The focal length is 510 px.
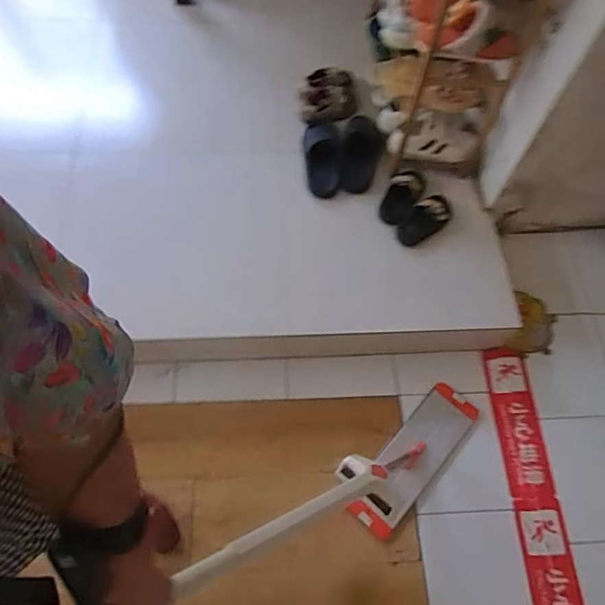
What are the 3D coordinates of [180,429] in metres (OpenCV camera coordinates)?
(-0.305, 0.317, 1.267)

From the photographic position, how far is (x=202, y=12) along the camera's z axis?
1979 millimetres

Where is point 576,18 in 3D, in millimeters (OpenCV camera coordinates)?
(585, -607, 1081)

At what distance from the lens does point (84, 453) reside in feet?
1.322

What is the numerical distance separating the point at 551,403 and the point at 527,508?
28.4 cm

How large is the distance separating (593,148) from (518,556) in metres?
1.005

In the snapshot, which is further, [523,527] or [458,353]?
[458,353]

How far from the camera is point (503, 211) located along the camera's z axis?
1470 mm

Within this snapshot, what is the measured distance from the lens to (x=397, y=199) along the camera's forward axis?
1421 mm

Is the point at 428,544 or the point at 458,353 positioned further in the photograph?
the point at 458,353

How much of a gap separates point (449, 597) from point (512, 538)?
0.665ft

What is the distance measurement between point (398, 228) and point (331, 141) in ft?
1.164

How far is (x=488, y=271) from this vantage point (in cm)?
136.0

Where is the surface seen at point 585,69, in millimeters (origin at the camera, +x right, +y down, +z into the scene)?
(623, -513, 1115)

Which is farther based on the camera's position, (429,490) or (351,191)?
(351,191)

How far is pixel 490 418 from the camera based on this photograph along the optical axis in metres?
1.331

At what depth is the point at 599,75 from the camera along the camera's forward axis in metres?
1.121

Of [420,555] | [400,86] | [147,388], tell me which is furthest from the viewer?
[400,86]

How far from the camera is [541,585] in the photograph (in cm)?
115.6

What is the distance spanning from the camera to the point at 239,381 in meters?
1.335

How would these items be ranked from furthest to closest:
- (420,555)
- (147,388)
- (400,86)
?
(400,86)
(147,388)
(420,555)

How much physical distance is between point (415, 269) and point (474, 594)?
0.810m

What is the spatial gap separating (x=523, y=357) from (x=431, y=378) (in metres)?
0.267
